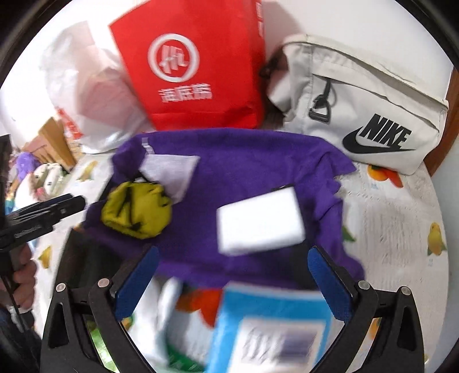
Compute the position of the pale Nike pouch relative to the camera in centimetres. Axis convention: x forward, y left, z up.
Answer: (17.0, -18.2, 10.9)
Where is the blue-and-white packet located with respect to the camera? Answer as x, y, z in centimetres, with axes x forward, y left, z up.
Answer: (9.9, -2.8, -9.2)
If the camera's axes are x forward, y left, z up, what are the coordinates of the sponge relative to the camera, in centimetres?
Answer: (16.1, -2.5, -2.4)
